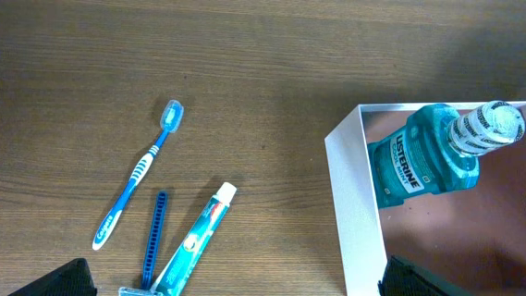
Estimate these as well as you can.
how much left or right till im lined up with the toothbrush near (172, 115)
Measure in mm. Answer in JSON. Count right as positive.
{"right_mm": -78}

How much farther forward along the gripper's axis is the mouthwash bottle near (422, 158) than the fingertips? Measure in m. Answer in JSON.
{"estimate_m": 0.157}

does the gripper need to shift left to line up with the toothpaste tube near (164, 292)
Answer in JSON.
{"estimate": true}

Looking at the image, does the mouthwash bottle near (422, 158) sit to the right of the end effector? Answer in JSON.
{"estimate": true}

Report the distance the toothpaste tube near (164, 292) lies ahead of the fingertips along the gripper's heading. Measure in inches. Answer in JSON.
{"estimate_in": 5.7}

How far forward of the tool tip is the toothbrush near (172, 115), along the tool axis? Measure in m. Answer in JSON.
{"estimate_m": 0.268}

